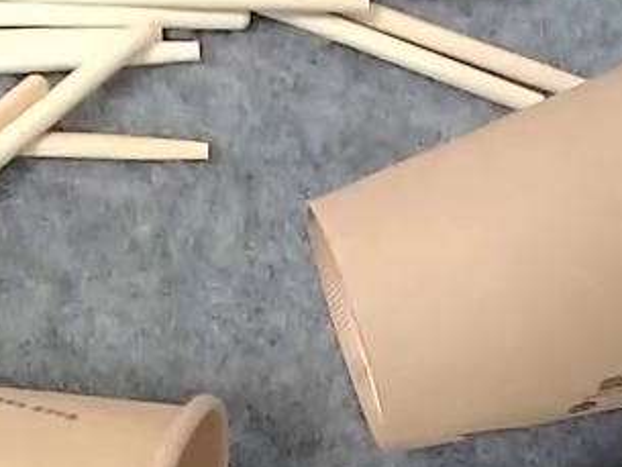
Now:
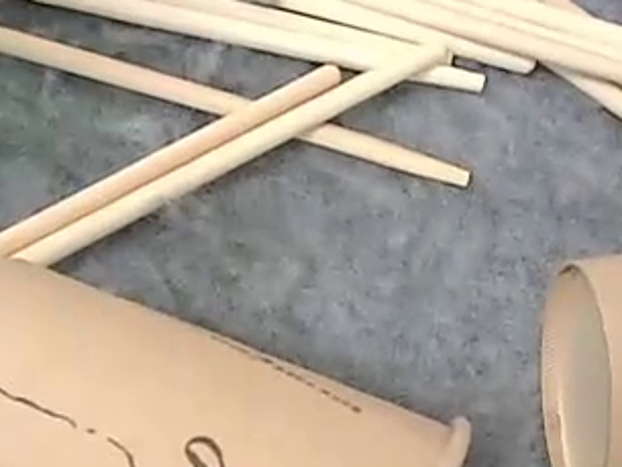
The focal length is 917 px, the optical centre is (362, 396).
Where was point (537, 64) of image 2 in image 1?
[252, 15]
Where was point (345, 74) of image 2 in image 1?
[53, 78]
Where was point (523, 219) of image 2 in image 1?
[280, 176]
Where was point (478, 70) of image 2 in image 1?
[192, 37]
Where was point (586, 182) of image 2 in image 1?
[334, 121]
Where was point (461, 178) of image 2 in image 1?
[202, 151]
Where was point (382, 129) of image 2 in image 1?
[109, 123]
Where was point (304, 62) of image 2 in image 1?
[8, 76]
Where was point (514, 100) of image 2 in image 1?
[242, 59]
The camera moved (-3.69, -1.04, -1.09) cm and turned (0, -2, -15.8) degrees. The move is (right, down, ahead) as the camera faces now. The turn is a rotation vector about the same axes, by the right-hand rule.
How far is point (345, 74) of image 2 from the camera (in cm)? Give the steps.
In image 1: (53, 78)
Lens distortion: small
Without the rotation = (53, 78) rotated by (0, 2, 15.8) degrees = (185, 14)
Shift in x = 185 − 345 = -160 px
Pixels from centre = 185 − 362 = -177 px
Depth = (focal length × move right − pixels from centre × move ahead) / shift = (917 × (-3.69) − (-177) × (-1.09)) / (-160) = (-3383.73 − 192.93) / (-160) = -3576.66 / (-160) = 22.4 cm
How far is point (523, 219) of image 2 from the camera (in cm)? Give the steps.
In image 1: (280, 176)
Lens distortion: small
Without the rotation = (280, 176) rotated by (0, 2, 15.8) degrees = (375, 167)
Shift in x = 375 − 523 = -148 px
Pixels from centre = 375 − 362 = 13 px
Depth = (focal length × move right − pixels from centre × move ahead) / shift = (917 × (-3.69) − 13 × (-1.09)) / (-148) = (-3383.73 − (-14.17)) / (-148) = -3369.56 / (-148) = 22.8 cm
